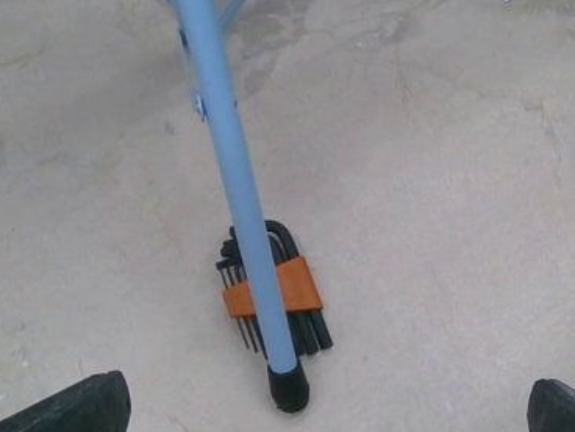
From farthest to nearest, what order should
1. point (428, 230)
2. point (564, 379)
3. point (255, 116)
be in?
point (255, 116)
point (428, 230)
point (564, 379)

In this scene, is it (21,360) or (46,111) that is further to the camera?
(46,111)

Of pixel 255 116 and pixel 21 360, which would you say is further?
pixel 255 116

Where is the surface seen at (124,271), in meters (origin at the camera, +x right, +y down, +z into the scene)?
(-0.089, 0.031, 0.383)

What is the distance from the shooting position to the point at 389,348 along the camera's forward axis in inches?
14.04

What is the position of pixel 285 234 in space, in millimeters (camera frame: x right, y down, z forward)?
(0, 11, 378)

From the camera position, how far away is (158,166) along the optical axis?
0.414m

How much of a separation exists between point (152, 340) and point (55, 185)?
114 mm

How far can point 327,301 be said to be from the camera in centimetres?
37.0

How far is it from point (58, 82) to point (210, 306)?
0.180 metres

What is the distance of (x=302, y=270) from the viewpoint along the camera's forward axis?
1.201 feet

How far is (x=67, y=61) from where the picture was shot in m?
0.451

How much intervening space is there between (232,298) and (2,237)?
0.140 meters

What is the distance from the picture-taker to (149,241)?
391mm

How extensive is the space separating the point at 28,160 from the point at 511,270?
29.0cm

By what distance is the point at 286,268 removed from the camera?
364 millimetres

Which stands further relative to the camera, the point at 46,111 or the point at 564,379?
the point at 46,111

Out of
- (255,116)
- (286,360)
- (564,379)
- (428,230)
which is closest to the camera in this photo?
(286,360)

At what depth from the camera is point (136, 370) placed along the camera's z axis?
357 millimetres

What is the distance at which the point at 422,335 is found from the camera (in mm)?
359

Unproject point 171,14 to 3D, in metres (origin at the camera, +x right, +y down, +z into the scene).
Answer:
(-0.075, -0.131, 0.468)

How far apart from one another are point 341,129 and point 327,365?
0.491ft

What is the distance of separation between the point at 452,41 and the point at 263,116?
0.455 feet
